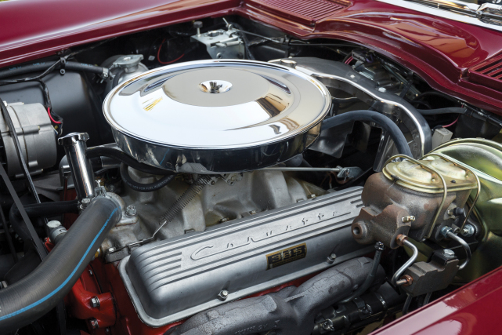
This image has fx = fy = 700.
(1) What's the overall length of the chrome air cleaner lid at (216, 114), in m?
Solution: around 0.413 metres
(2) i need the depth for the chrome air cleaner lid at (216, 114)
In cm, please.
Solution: It's about 128.6 centimetres away.
